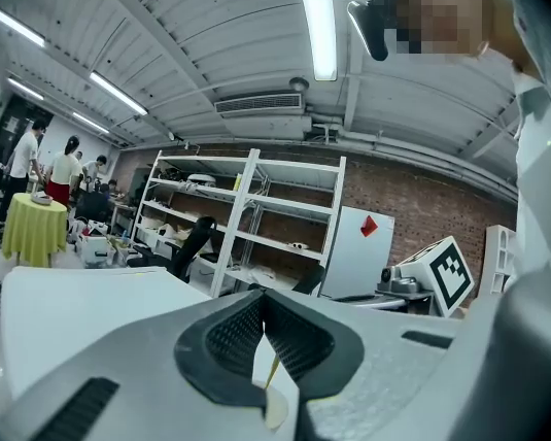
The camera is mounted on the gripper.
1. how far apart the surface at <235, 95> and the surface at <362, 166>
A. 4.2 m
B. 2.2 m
B
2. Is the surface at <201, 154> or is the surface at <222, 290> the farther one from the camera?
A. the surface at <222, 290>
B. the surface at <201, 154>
B
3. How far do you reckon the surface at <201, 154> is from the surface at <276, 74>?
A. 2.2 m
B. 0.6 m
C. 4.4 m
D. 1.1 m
A
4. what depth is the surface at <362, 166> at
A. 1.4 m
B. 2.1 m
B
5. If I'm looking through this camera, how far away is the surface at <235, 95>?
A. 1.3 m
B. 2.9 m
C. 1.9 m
C
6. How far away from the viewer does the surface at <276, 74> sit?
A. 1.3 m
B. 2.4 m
A
